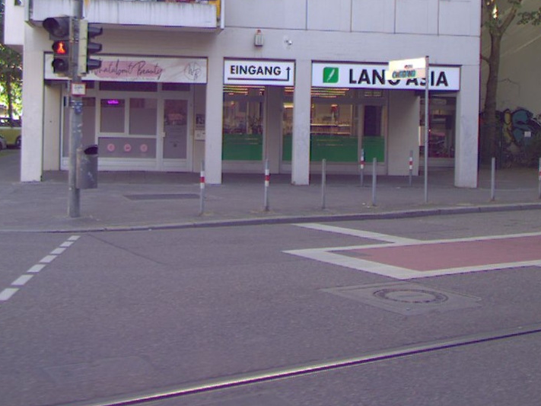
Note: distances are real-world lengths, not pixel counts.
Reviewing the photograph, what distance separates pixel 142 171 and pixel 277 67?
6.01 m

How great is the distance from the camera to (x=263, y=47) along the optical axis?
19.2m

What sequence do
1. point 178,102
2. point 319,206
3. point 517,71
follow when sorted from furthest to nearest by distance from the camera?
point 517,71, point 178,102, point 319,206

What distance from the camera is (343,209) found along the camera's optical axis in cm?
1406

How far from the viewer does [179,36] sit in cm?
1881

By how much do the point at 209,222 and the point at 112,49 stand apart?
7.88m

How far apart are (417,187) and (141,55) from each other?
7.69m

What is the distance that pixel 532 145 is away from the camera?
102ft

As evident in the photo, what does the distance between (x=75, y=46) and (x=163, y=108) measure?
11283 millimetres

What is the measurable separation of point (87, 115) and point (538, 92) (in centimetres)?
2219

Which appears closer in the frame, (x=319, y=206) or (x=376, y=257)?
(x=376, y=257)

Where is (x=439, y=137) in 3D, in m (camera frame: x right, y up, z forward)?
(6.96, 2.66, 31.46)

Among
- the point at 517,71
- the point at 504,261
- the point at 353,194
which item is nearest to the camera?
the point at 504,261

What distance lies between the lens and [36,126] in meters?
18.4

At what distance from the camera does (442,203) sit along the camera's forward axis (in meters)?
15.5

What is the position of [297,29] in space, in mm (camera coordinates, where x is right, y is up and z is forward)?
(679, 4360, 19338)

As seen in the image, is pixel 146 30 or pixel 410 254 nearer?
pixel 410 254

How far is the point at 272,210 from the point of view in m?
13.6

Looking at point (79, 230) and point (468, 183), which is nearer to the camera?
point (79, 230)

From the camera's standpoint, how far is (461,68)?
66.7ft

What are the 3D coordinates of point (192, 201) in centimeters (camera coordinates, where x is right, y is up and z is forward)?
(-155, 4, 1463)

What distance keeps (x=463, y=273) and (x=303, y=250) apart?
2.20 meters

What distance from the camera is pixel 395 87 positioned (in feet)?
80.1
